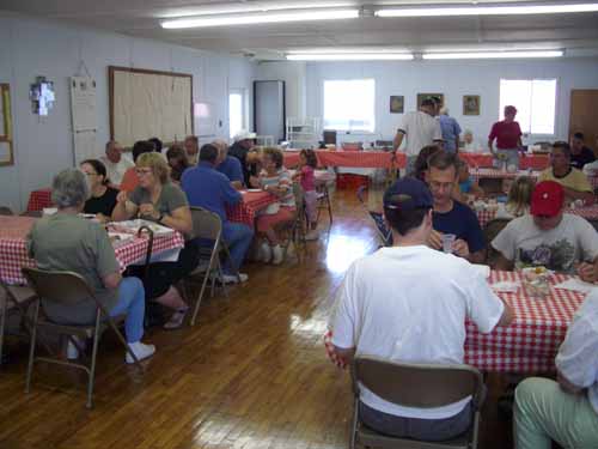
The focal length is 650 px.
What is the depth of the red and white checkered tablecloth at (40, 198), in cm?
717.2
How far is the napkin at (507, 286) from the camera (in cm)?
280.8
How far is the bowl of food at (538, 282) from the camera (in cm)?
282.1
